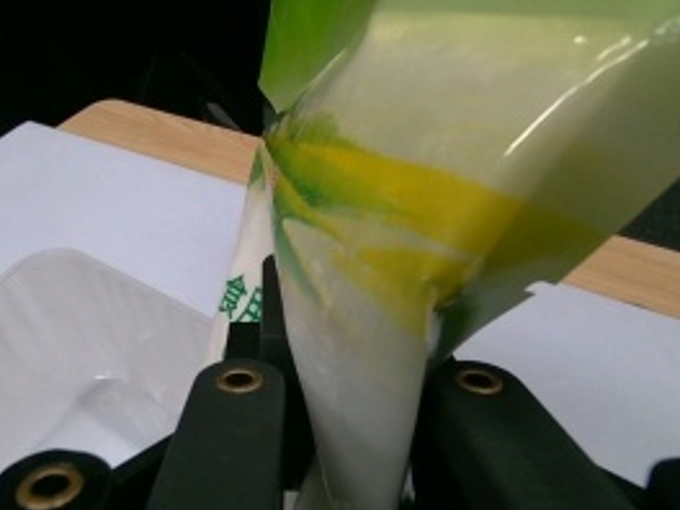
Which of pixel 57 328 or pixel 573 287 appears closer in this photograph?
pixel 57 328

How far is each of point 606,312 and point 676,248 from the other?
1.152 m

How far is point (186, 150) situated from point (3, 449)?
32.0 cm

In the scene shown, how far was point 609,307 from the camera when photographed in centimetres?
34.3

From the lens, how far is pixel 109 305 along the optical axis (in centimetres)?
27.0

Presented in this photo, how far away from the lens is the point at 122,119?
56.7cm

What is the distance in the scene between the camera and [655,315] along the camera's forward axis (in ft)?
1.108

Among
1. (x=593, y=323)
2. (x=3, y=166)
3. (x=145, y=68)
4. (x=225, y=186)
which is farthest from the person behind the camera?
(x=145, y=68)

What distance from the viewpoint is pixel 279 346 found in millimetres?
85

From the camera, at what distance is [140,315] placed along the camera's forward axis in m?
0.258

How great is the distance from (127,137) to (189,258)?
0.221 m

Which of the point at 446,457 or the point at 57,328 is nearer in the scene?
the point at 446,457

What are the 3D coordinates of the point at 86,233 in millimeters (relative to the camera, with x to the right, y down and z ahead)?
(-193, -17, 408)

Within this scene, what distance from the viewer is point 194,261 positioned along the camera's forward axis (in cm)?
38.1

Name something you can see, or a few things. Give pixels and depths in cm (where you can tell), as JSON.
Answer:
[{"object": "pouch", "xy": [390, 261]}, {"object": "tub", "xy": [42, 351], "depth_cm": 27.4}]

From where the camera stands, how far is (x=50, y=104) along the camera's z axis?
48.39 inches

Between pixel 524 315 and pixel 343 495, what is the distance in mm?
288

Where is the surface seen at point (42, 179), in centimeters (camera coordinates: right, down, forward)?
(-25.8, -6.6, 46.1)
